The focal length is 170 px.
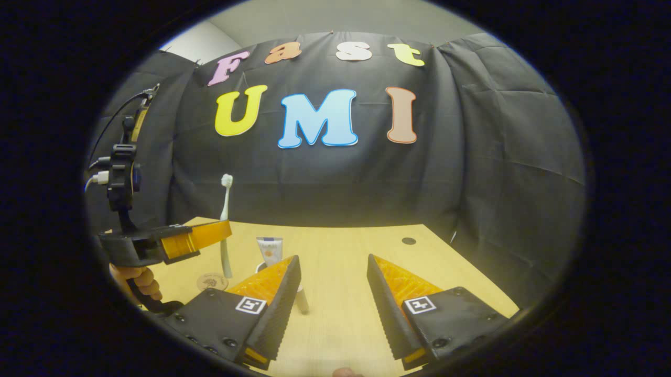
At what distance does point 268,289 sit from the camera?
8.3cm

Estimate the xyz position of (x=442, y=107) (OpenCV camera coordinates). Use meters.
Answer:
(0.490, -0.455, 0.567)

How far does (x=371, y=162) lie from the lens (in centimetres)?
66.6

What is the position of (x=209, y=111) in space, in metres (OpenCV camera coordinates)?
(-0.761, -0.556, 0.662)

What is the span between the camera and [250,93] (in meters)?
0.65

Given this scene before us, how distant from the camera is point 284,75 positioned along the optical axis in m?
0.63

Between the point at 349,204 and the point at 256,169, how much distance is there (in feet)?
1.51

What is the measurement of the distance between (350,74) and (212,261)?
100.8cm

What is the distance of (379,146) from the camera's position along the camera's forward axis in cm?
65.0

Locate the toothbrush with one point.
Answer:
(226, 201)

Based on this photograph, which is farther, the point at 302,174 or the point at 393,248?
the point at 302,174

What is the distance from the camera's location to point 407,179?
2.197 feet

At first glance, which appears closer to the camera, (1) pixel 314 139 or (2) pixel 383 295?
(2) pixel 383 295

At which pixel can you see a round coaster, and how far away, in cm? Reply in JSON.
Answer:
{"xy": [212, 281], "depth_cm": 27.4}

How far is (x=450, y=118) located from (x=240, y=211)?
1137 millimetres

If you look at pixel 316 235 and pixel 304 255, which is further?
pixel 316 235

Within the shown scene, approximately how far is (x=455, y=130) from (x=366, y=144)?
443 millimetres

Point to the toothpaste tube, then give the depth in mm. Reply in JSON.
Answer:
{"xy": [269, 250], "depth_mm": 273}

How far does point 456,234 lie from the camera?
633 mm

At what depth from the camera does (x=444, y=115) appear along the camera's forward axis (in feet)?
1.89
